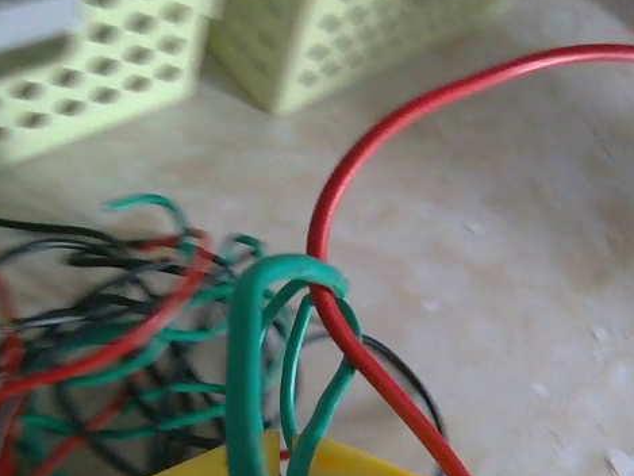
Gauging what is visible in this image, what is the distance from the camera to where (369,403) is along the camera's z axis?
0.198 meters

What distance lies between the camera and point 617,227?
0.284 m

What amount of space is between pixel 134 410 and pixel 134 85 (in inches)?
5.06

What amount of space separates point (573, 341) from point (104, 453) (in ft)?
0.649

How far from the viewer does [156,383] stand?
174 millimetres

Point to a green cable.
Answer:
(246, 344)

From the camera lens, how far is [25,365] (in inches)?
5.69

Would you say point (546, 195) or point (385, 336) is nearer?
point (385, 336)

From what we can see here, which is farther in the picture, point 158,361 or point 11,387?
point 158,361

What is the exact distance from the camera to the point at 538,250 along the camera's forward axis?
26.1 centimetres

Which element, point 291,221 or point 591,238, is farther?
point 591,238

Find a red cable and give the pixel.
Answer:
[399, 115]

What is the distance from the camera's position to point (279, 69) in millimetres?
232

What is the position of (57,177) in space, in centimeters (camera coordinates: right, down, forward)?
(-10.5, -2.4, 20.9)

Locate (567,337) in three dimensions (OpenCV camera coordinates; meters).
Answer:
(0.110, 0.044, 0.239)

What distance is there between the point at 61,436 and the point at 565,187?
0.264m

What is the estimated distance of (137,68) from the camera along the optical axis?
207 mm

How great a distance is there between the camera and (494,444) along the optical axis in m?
0.203

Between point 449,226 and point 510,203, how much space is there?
0.041 meters
